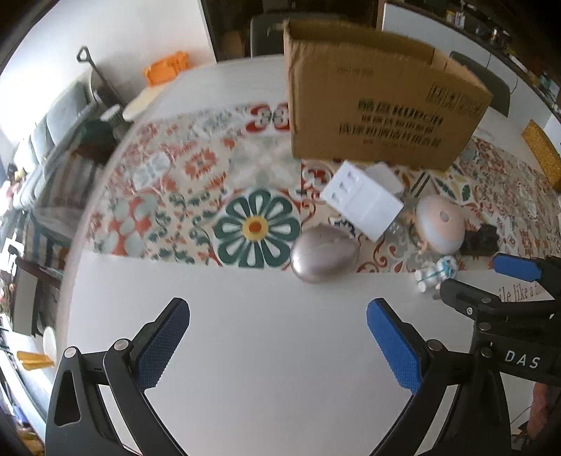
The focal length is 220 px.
From the viewpoint of this photo, the point at 275,368 is 17 centimetres away.
The camera sees the point at 190,228 at a depth of 23 centimetres.
The real-world distance between the point at 275,368 and the point at 374,200 is approximately 18 centimetres.
The direct distance between the point at 181,366 and the point at 190,228 works out to 15 centimetres.
The point at 181,366 lies at roughly 17 centimetres from the camera.
